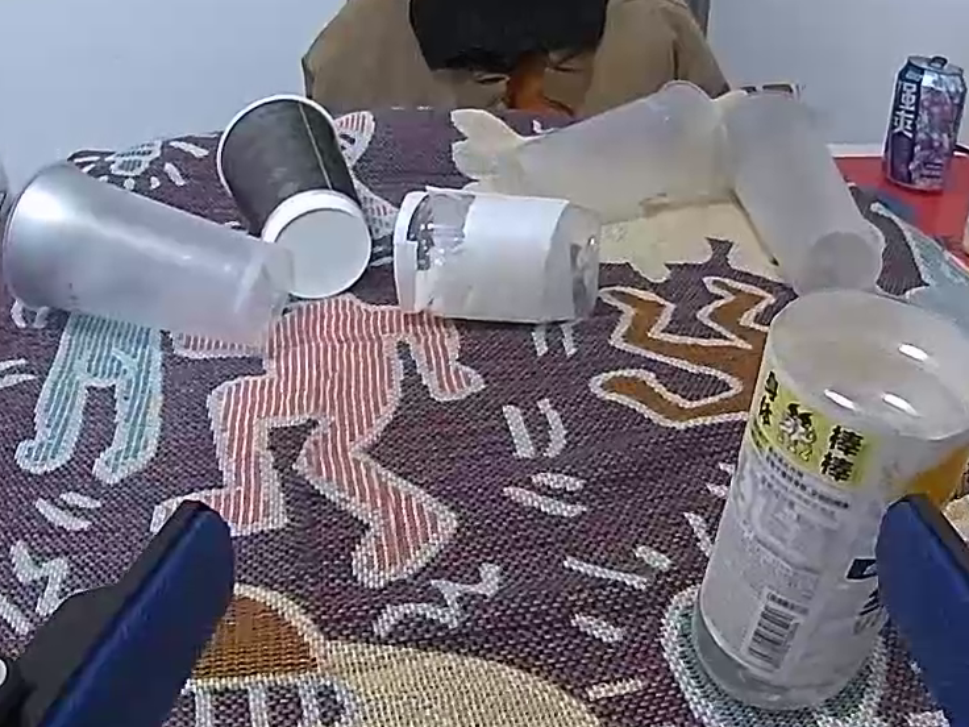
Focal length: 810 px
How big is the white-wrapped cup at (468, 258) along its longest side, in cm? 11
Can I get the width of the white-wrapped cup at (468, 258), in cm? 7
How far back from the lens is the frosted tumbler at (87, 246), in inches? 15
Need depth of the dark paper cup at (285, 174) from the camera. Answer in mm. 452
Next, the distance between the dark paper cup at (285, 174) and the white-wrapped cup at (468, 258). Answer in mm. 129
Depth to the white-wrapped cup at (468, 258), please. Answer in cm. 41
